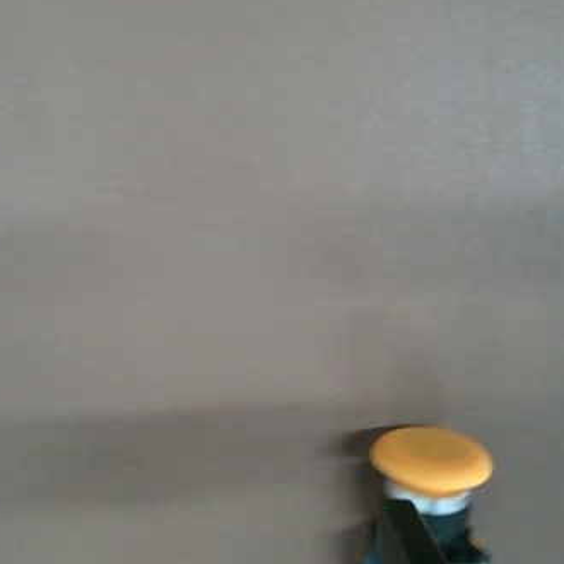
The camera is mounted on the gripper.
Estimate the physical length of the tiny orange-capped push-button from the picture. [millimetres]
~39 mm
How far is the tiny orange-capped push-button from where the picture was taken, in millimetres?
~222 mm
